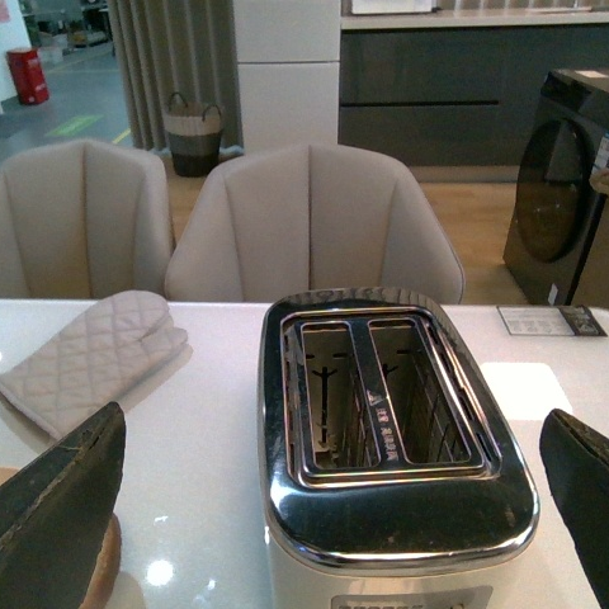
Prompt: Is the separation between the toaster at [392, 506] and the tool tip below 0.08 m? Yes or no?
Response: No

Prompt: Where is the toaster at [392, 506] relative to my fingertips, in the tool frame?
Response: Right by 0.045 m; down by 0.149 m; forward by 0.099 m

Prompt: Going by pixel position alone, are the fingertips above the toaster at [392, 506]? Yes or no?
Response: Yes

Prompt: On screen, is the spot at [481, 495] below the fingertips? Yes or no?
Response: Yes

